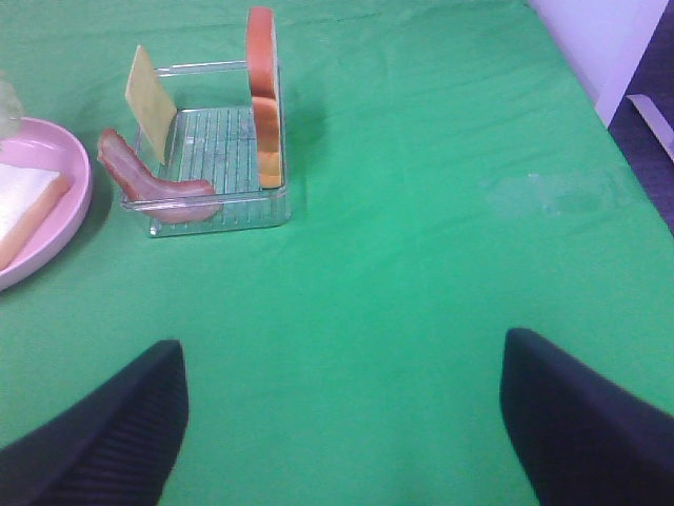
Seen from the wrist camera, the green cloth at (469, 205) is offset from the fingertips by 125 mm right.
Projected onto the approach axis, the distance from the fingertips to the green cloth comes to 345 mm.
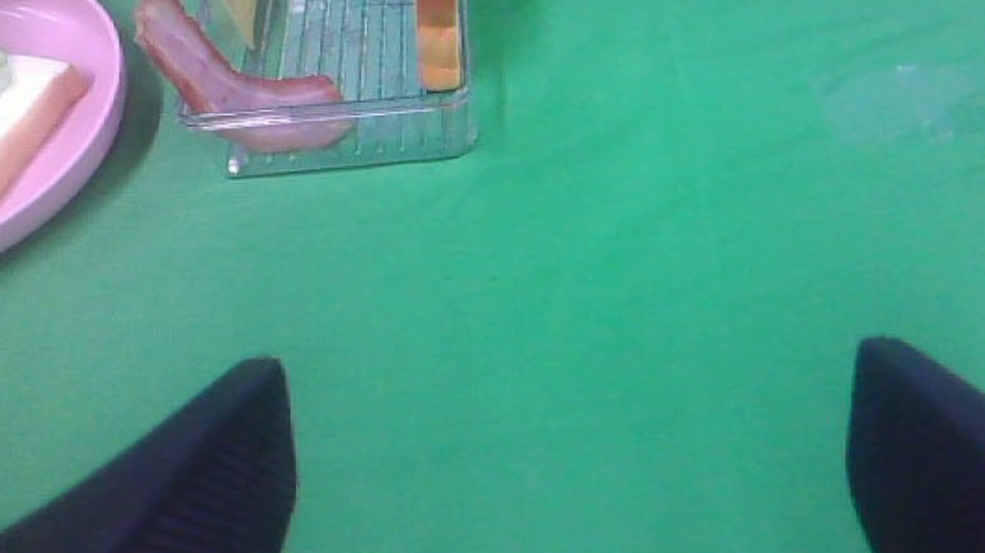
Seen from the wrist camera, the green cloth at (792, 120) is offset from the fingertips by 125 mm right.
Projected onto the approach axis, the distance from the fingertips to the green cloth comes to 345 mm.
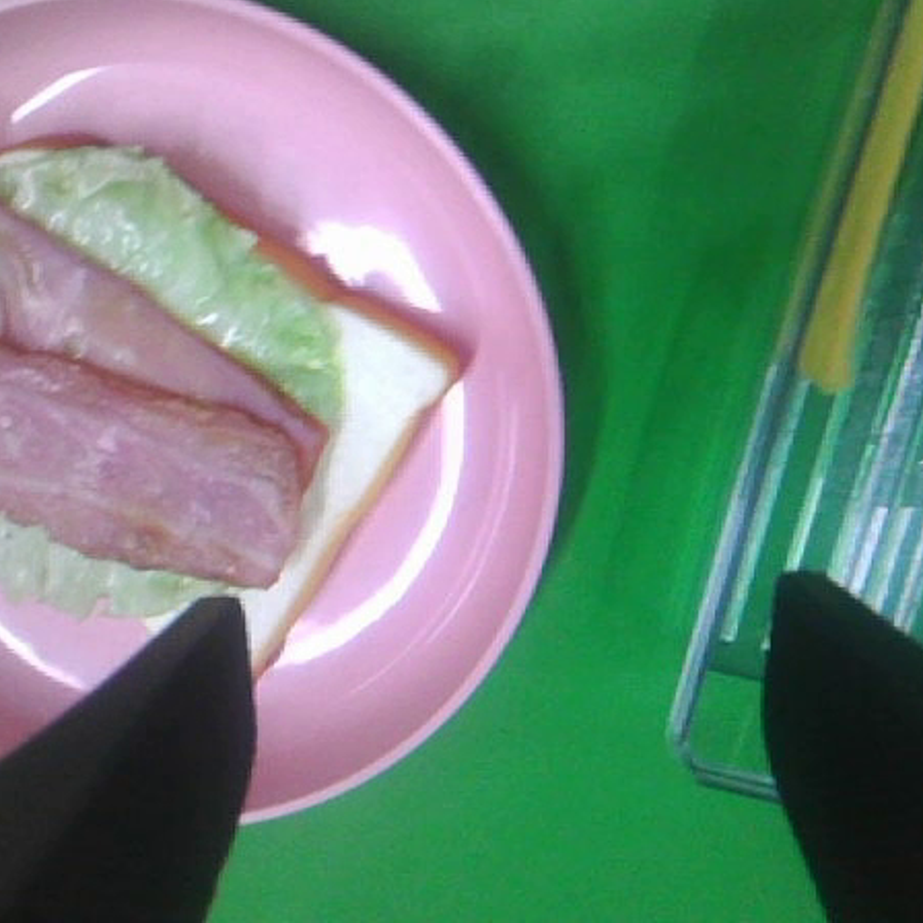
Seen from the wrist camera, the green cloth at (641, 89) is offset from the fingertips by 42 mm right.
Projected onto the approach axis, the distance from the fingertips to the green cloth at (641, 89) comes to 171 mm.
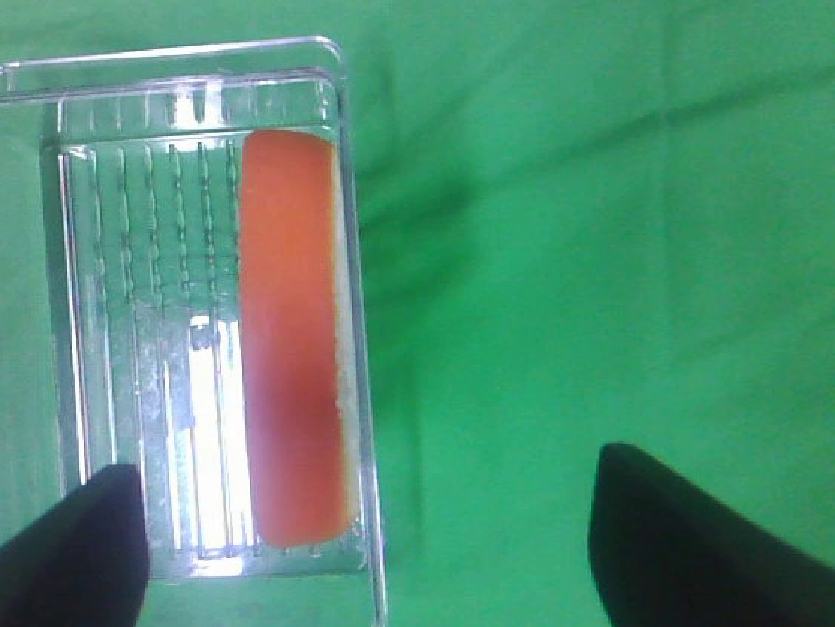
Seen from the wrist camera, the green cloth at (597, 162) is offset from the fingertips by 96 mm right.
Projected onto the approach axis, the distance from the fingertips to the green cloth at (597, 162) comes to 184 mm.
